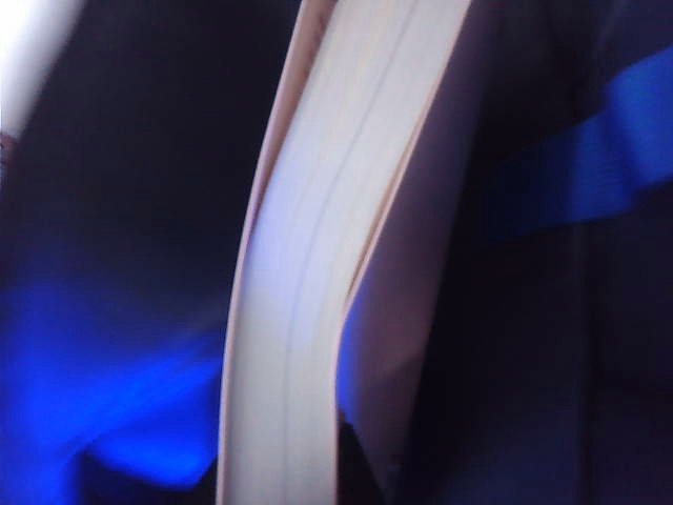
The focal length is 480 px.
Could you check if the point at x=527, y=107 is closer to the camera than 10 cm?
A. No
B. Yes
A
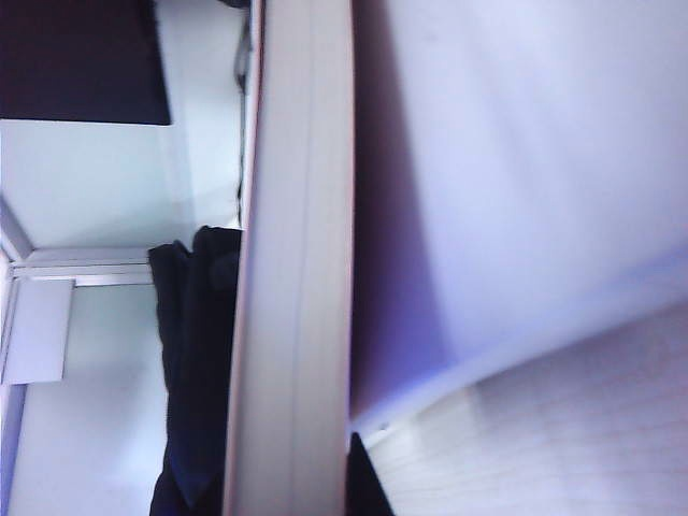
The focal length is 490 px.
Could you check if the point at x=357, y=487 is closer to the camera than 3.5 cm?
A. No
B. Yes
A
